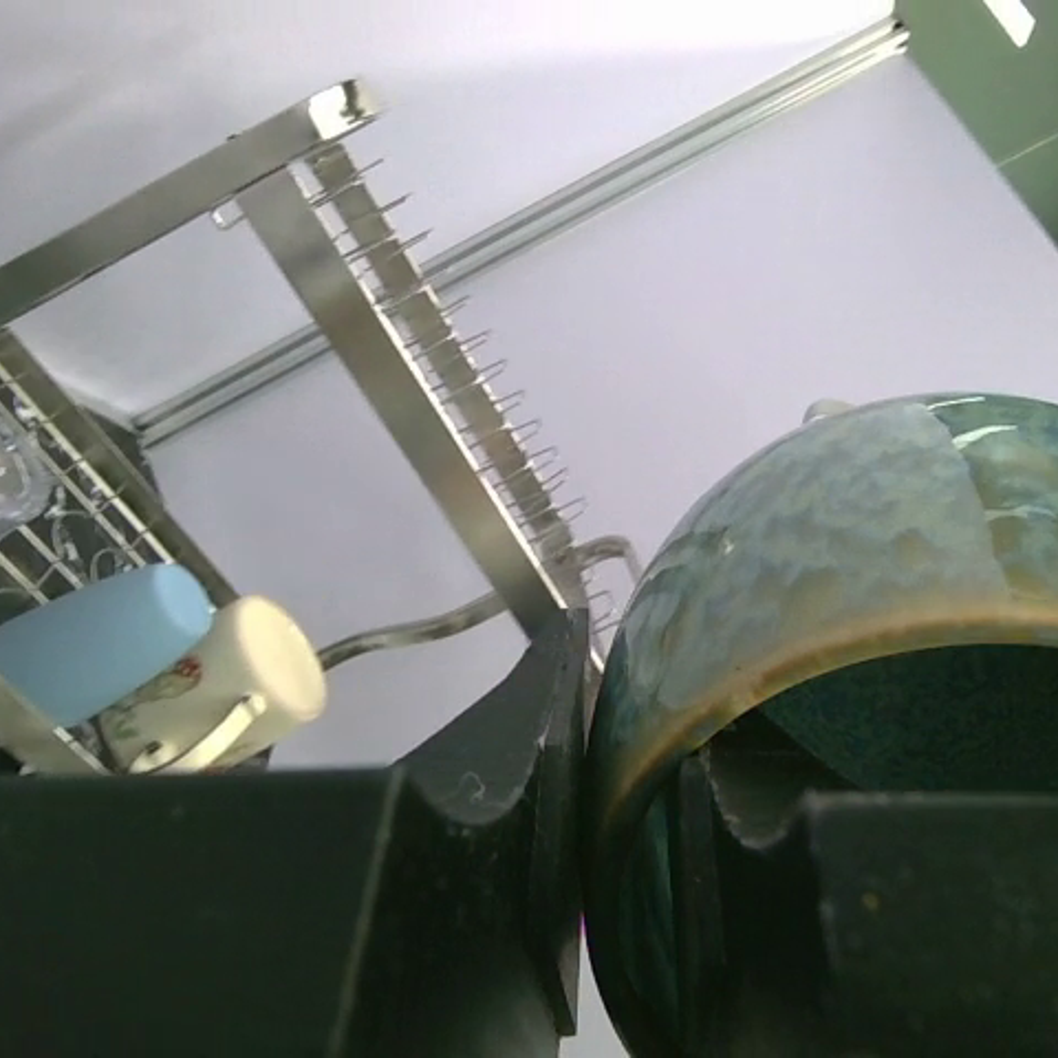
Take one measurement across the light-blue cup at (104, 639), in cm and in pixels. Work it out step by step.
True size ≈ 6.9 cm
Opposite edges: (75, 592), (136, 689)
Apparent size = sqrt((136 - 75)^2 + (689 - 592)^2) = 115 px
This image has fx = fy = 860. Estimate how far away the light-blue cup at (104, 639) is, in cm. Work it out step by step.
Distance from the camera = focal length * true size / apparent size = 860 * 6.9 / 115 = 51.6 cm
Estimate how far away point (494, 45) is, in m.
0.735
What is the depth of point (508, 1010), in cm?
6.2
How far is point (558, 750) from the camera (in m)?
0.090
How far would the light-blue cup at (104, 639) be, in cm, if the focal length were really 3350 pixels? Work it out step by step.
Distance from the camera = focal length * true size / apparent size = 3350 * 6.9 / 115 = 201.0 cm
